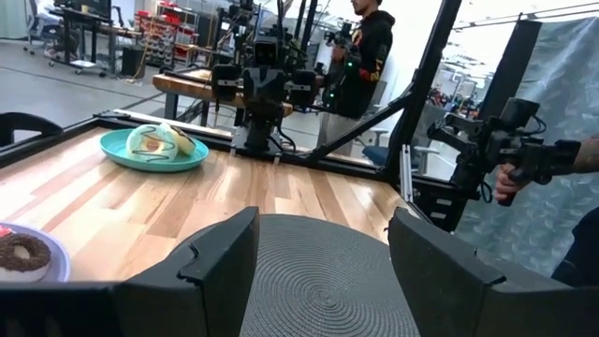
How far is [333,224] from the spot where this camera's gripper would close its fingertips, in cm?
42.2

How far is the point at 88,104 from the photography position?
3054mm

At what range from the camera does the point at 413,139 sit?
763mm

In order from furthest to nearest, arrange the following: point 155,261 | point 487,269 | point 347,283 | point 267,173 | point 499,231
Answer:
point 499,231, point 267,173, point 347,283, point 155,261, point 487,269

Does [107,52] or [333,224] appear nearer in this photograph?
[333,224]

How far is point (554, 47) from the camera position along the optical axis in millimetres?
1652

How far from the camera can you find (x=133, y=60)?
14.213ft

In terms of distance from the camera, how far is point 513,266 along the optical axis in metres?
0.066

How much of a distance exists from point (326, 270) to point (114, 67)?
5111 mm

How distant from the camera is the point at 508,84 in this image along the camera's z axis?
167.7cm

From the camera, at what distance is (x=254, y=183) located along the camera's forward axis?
2.000 ft

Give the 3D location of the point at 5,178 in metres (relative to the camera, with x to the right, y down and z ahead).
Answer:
(-0.415, 0.010, 0.420)

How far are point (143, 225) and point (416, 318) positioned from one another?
0.399 meters

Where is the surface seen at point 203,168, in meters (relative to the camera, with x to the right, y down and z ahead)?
(-0.197, -0.004, 0.610)

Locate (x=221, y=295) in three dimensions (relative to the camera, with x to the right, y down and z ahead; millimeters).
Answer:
(-18, 28, 68)

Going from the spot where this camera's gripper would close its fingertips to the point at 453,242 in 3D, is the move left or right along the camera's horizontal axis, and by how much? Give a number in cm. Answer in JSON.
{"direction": "right", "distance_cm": 2.9}

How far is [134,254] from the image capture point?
34.8cm

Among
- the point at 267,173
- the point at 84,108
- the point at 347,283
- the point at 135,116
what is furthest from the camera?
the point at 84,108

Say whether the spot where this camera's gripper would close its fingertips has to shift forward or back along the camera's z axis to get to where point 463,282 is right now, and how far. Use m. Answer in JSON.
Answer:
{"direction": "back", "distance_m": 0.044}

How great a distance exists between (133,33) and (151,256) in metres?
4.877

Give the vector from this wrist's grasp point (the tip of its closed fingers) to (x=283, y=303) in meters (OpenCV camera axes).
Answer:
(-0.030, 0.125, 0.219)

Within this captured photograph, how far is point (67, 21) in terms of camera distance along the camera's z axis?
402.5cm

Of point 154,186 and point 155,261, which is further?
point 154,186

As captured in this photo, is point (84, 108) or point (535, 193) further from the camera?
point (84, 108)

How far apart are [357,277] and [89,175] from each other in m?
0.441

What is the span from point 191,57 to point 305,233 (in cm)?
421.1

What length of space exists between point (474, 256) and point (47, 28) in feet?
18.750
